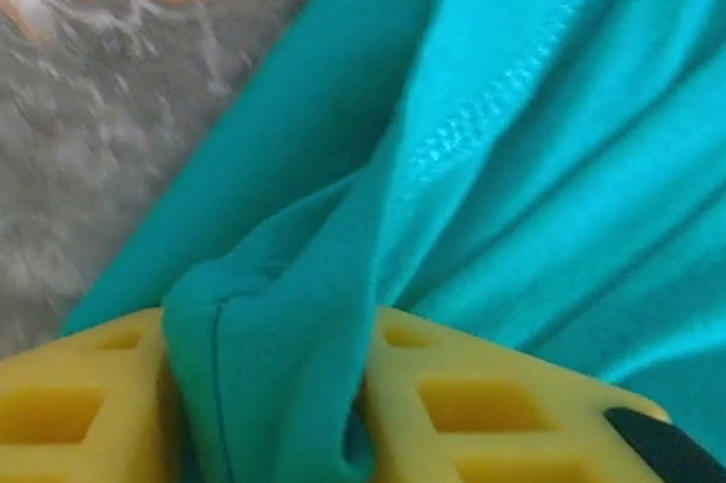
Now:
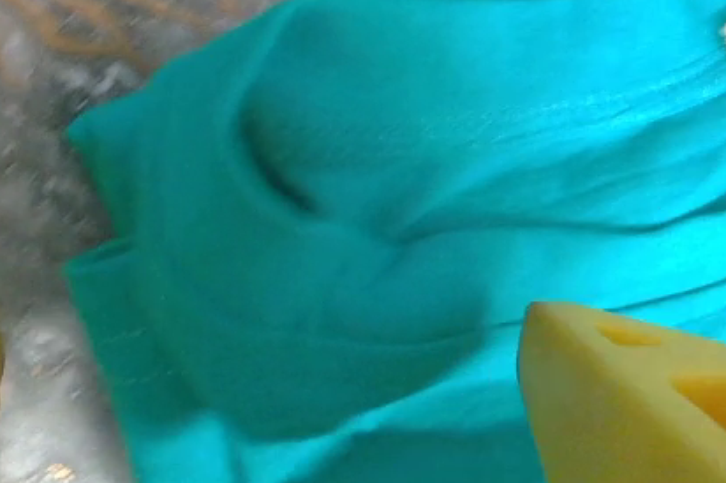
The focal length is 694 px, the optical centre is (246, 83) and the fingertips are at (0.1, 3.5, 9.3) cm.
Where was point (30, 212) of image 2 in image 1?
[91, 164]
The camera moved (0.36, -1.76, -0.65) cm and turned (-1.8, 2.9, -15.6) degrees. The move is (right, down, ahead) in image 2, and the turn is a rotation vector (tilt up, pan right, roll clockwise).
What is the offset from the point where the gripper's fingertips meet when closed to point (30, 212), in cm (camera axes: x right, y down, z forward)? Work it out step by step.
In image 1: (91, 164)
Lens distortion: small
With the camera's turn undone = (91, 164) rotated by (1.8, -2.9, 15.6) degrees = (41, 93)
Shift in y = 93 − 212 = -119 px
Pixels from centre = 93 − 83 = 10 px
Depth = (focal length × move down − pixels from centre × move ahead) / shift = (694 × (-1.76) − 10 × (-0.65)) / (-119) = (-1221.44 − (-6.5)) / (-119) = -1214.94 / (-119) = 10.2 cm
Right of the camera = (x − centre x) × depth / focal length = (30 − 246) × 10.2 / 694 = -3.2 cm
Down from the camera = (y − centre y) × depth / focal length = (212 − 83) × 10.2 / 694 = 1.9 cm
Offset = (right, down, depth) − fingertips = (-3.2, 1.9, 10.2) − (0.1, 3.5, 9.3) = (-3.3, -1.6, 0.9) cm
Between the fingers? maybe
